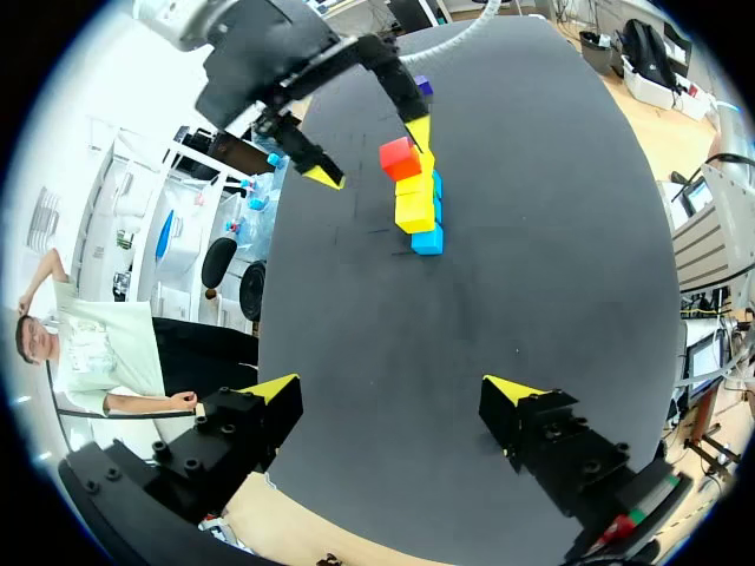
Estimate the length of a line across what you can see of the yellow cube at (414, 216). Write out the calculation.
Actual size ≈ 4.0 cm
Opposite edges: (412, 193), (416, 233)
Size in pixels = √((416 - 412)² + (233 - 193)²) = 40 px
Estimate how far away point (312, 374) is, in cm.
36.4
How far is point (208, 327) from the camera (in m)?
0.901
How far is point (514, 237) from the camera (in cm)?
25.8
